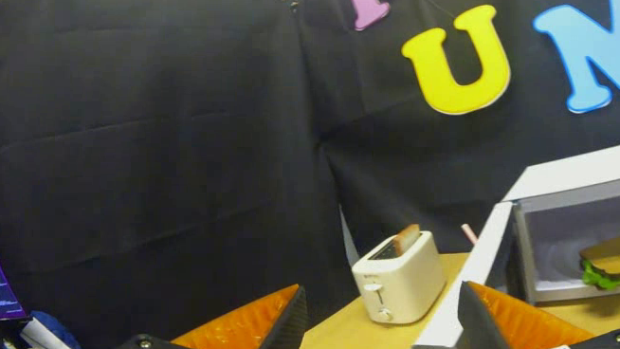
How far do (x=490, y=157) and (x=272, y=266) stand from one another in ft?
2.451

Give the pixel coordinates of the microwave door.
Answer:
(453,329)

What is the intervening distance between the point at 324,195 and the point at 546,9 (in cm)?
97.0

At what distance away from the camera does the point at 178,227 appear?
2.743ft

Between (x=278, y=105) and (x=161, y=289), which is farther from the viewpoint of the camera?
(x=278, y=105)

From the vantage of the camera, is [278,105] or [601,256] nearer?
[601,256]

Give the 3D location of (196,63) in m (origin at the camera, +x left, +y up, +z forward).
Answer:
(0.404, 0.418, 0.948)

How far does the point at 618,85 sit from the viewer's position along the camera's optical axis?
0.390 m

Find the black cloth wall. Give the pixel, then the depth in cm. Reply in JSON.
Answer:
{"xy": [147, 125], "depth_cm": 83.7}

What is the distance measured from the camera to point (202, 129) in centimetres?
92.8

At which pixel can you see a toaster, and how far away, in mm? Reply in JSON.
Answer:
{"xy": [400, 278], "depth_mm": 513}

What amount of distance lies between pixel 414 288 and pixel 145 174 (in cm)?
76.9

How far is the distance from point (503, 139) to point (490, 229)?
480 mm

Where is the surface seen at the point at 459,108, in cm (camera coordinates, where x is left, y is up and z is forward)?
(-39.5, 20.6, 74.9)

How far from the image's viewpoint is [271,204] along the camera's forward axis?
1001 millimetres

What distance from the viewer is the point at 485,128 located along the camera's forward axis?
0.699 metres

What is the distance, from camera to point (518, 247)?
37.0 cm

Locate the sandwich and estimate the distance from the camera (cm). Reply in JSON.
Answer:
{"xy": [616, 261], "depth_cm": 26.3}

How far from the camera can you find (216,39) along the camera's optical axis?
99.7 centimetres

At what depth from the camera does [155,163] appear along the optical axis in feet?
2.732

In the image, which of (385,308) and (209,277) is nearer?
(385,308)
